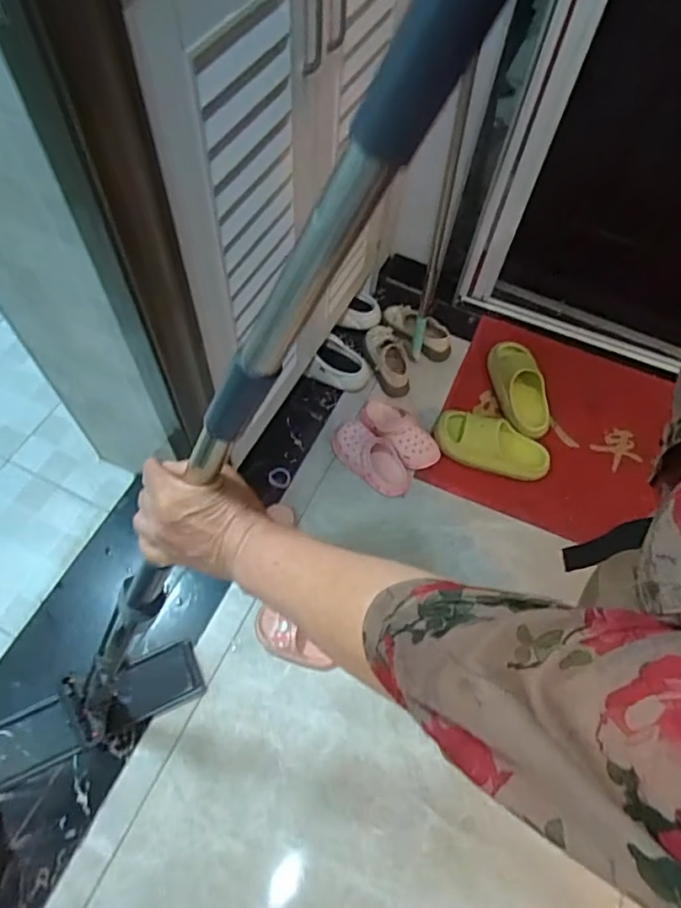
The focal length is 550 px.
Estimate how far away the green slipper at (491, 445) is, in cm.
128.7
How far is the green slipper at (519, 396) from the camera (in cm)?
137.0
